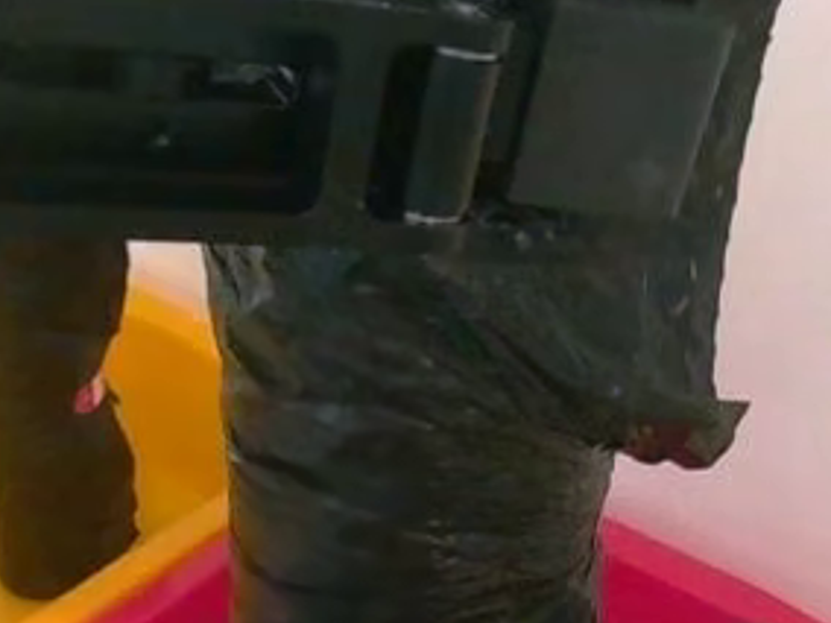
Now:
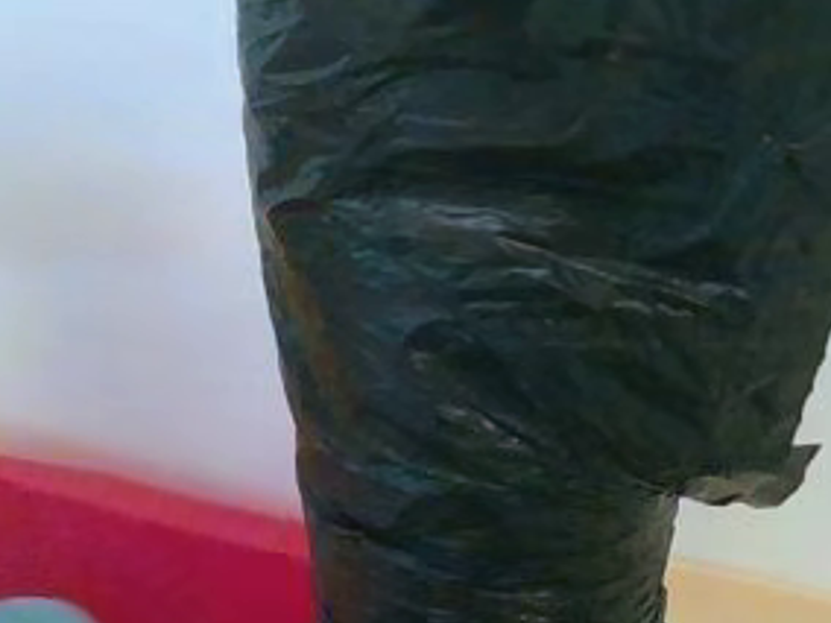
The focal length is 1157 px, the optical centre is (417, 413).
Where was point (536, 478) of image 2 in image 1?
on the gripper
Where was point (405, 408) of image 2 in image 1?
on the gripper
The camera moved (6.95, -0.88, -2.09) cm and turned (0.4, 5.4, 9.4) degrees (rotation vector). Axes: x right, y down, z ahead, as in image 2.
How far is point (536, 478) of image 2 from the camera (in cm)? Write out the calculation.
Match in image 1: it moves with the camera, so can't triangulate
Depth: about 10.6 cm
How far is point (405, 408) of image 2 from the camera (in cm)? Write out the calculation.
Match in image 1: it moves with the camera, so can't triangulate
Depth: about 10.4 cm
